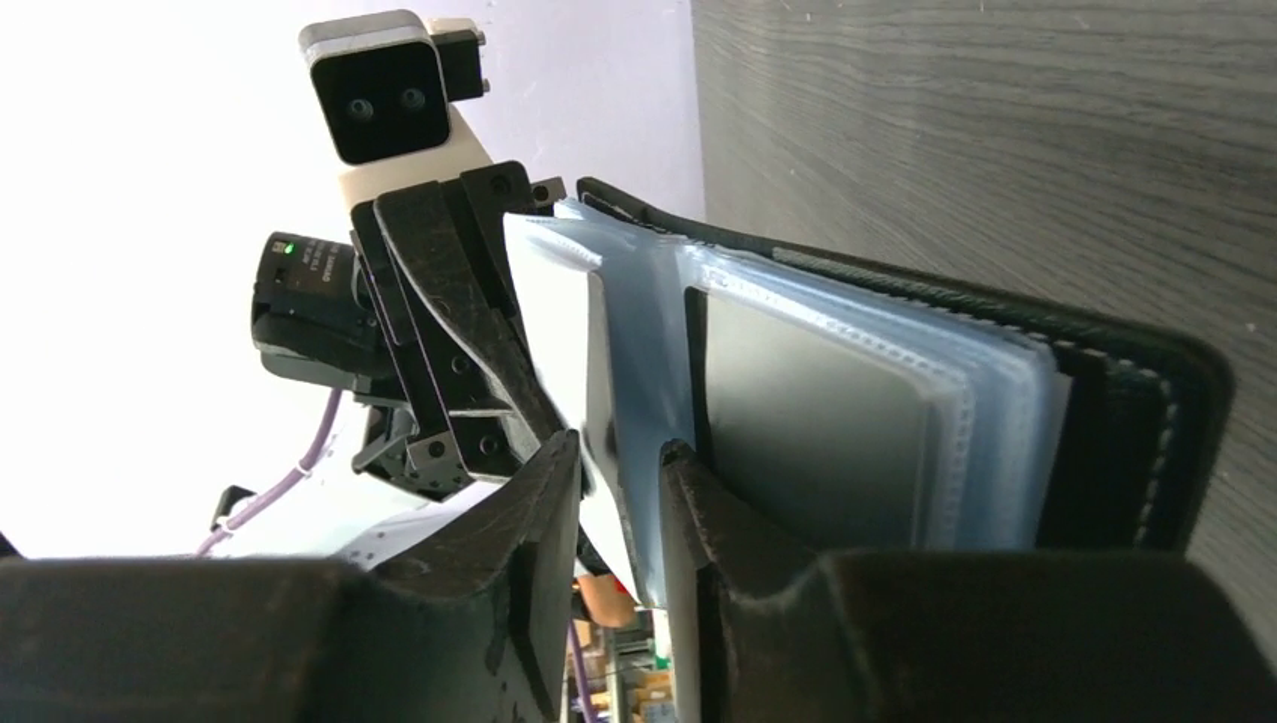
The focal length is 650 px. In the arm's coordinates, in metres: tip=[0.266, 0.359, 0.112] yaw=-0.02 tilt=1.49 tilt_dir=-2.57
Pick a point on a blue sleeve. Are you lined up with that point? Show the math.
Blue sleeve: pixel (640, 377)
Going straight down, the gripper lands at: (1051, 403)
Gap right in the picture ≈ -0.013 m
Gap up in the picture ≈ 0.021 m
Picture right, in the arm's axes = (cos(yaw), sin(yaw)) = (cos(-0.02), sin(-0.02)) = (1.000, -0.020)
Picture up, in the arm's axes = (-sin(yaw), cos(yaw)) = (0.020, 1.000)
Move = gap right · picture right + gap up · picture up = -0.013 · (1.000, -0.020) + 0.021 · (0.020, 1.000) = (-0.013, 0.021) m
New position = tip + move = (0.266, 0.359) + (-0.013, 0.021) = (0.253, 0.380) m
Distance to move = √((-0.013)² + 0.021²) = 0.025 m
Lined up (within 0.02 m)? 0.025 ≥ 0.02, so no
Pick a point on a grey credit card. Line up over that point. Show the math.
Grey credit card: pixel (812, 422)
Going straight down, the gripper lands at: (1051, 403)
Gap right in the picture ≈ -0.001 m
Gap up in the picture ≈ 0.059 m, after correcting for the viewing angle (in raw pixels, the point is below the landing spot)
Picture right, in the arm's axes = (cos(yaw), sin(yaw)) = (cos(-0.02), sin(-0.02)) = (1.000, -0.020)
Picture up, in the arm's axes = (-sin(yaw), cos(yaw)) = (0.020, 1.000)
Move = gap right · picture right + gap up · picture up = -0.001 · (1.000, -0.020) + 0.059 · (0.020, 1.000) = (0.000, 0.059) m
New position = tip + move = (0.266, 0.359) + (0.000, 0.059) = (0.266, 0.418) m
Distance to move = √(0.000² + 0.059²) = 0.059 m
Already lined up (within 0.02 m)? 0.059 ≥ 0.02, so no
